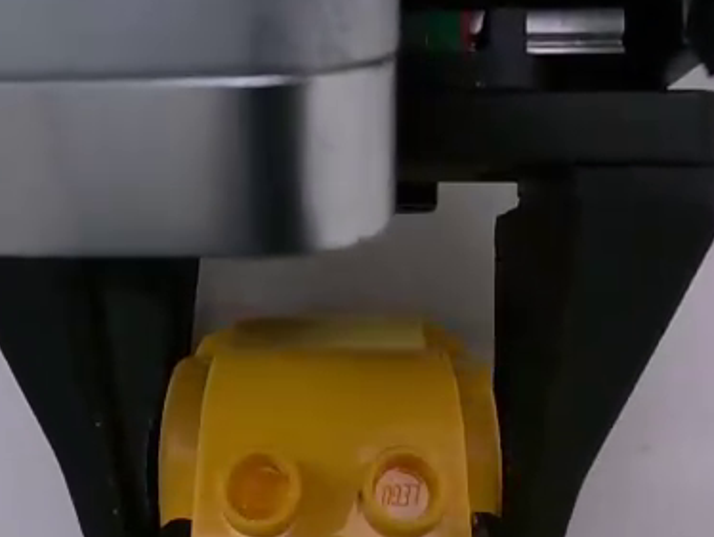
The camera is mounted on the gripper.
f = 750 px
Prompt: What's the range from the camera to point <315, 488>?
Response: Point <315, 488> appears at a camera distance of 8.5 cm.

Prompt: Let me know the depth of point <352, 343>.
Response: From the viewpoint of this photo, point <352, 343> is 10.1 cm away.

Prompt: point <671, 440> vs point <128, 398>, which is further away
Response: Depth comparison of point <671, 440> and point <128, 398>: the farther is point <671, 440>.

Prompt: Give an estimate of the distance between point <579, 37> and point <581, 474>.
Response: Point <579, 37> and point <581, 474> are 5.8 cm apart.

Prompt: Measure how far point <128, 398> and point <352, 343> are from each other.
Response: Point <128, 398> and point <352, 343> are 3.5 cm apart.

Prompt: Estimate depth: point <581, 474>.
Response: Measured from the camera, point <581, 474> is 10.3 cm away.

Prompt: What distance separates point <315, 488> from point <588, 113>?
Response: As the crow flies, point <315, 488> to point <588, 113> is 5.3 cm.

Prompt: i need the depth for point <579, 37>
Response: The z-distance from the camera to point <579, 37> is 9.6 cm.

